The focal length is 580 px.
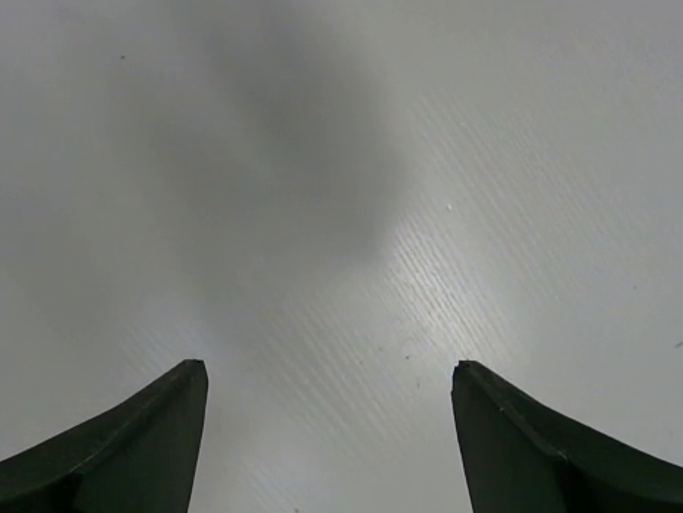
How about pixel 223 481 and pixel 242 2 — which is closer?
pixel 242 2

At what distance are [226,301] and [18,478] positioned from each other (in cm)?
24.5

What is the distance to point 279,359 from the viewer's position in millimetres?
324

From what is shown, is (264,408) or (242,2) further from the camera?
(264,408)

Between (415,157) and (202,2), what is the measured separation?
0.428 ft

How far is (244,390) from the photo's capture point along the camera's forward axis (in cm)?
32.7

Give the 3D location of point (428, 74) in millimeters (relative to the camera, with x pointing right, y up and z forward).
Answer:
(44, 92, 296)

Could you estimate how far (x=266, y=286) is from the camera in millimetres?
316

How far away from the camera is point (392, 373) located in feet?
1.071

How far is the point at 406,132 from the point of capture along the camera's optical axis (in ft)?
0.988

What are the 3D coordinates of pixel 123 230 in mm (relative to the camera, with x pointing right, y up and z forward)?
(-116, 14, 308)

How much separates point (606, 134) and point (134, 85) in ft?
0.800

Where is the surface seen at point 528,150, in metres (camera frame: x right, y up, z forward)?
(0.097, 0.055, 0.304)

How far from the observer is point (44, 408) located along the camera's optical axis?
1.073 ft

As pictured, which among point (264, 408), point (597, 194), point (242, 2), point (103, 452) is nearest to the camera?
point (103, 452)

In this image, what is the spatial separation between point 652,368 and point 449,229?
0.147 m

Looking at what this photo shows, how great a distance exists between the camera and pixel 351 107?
29.8 cm

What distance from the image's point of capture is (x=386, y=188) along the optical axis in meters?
0.306

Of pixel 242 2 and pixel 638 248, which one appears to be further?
pixel 638 248

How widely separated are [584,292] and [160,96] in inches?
9.81

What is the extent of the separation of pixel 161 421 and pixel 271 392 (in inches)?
8.88

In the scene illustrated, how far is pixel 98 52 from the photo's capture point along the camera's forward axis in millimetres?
291

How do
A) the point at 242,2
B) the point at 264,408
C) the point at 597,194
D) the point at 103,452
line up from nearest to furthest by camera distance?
the point at 103,452
the point at 242,2
the point at 597,194
the point at 264,408
